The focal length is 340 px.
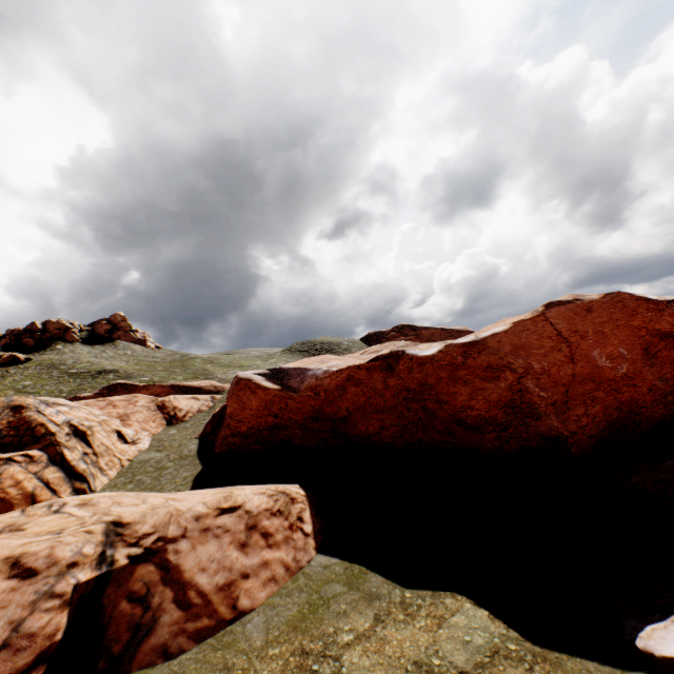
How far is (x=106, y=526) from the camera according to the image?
36.6 feet

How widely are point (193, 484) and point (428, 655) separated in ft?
49.1

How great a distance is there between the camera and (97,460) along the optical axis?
69.2ft

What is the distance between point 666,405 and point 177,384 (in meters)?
40.9

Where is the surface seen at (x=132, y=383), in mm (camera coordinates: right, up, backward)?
(-22641, -5180, -37250)

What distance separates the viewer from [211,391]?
39.1 metres

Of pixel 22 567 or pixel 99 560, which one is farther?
pixel 99 560

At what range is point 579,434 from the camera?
18.3m

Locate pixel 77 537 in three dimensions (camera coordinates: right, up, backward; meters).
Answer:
(-7.88, -6.09, -10.23)

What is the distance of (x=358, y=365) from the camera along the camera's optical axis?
65.5 ft

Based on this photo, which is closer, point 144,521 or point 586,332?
point 144,521

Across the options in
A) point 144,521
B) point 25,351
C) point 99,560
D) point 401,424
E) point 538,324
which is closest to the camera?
point 99,560

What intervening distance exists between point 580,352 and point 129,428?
1265 inches

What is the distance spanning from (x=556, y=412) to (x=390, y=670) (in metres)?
14.4

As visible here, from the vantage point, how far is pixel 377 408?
21.0 metres

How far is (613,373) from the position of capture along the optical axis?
58.8 feet

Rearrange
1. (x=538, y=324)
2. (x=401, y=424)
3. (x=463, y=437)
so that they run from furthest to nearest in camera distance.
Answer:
(x=401, y=424), (x=463, y=437), (x=538, y=324)

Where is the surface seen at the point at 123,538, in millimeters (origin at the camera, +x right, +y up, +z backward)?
(-6986, -6606, -11039)

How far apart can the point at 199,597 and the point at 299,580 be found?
3321mm

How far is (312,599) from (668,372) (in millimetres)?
21983

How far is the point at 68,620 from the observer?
895 centimetres

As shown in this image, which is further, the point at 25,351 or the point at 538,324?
the point at 25,351

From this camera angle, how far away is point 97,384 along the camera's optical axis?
45188mm
